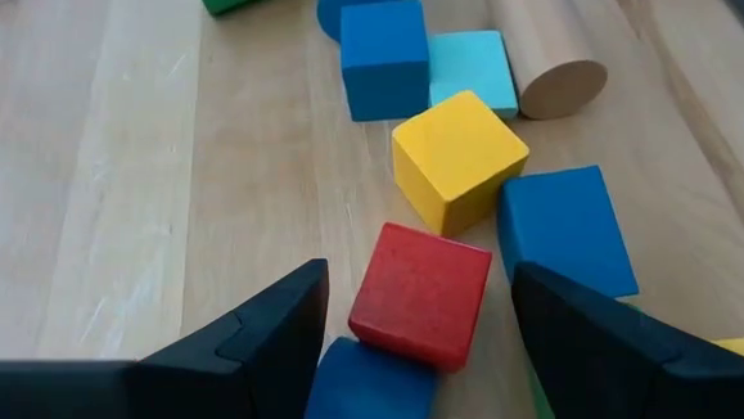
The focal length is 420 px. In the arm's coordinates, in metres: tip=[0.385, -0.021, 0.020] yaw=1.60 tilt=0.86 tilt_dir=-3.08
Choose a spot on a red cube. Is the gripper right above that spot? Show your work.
Red cube: at (418, 292)
Where the gripper would land: (422, 285)
Error right in the image: about -0.002 m
Error up in the image: about -0.003 m
Image right, in the arm's axes = (cos(yaw), sin(yaw)) = (cos(1.60), sin(1.60)) = (-0.029, 1.000)
Image up, in the arm's axes = (-sin(yaw), cos(yaw)) = (-1.000, -0.029)
Move = error right * image right + error up * image up = -0.002 * (-0.029, 1.000) + (-0.003) * (-1.000, -0.029) = (0.003, -0.002) m
Goal = tip + move = (0.385, -0.021) + (0.003, -0.002) = (0.388, -0.023) m
Distance to move = sqrt(0.003^2 + (-0.002)^2) = 0.004 m
Lined up (within 0.02 m)? 0.004 < 0.02, so yes
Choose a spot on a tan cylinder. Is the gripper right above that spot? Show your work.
Tan cylinder: at (549, 54)
Where the gripper would land: (422, 285)
Error right in the image: about 0.045 m
Error up in the image: about 0.076 m
Image right, in the arm's axes = (cos(yaw), sin(yaw)) = (cos(1.60), sin(1.60)) = (-0.029, 1.000)
Image up, in the arm's axes = (-sin(yaw), cos(yaw)) = (-1.000, -0.029)
Move = error right * image right + error up * image up = 0.045 * (-0.029, 1.000) + 0.076 * (-1.000, -0.029) = (-0.077, 0.043) m
Goal = tip + move = (0.385, -0.021) + (-0.077, 0.043) = (0.308, 0.022) m
Distance to move = sqrt((-0.077)^2 + 0.043^2) = 0.088 m
Lined up (within 0.02 m)? 0.088 >= 0.02, so no
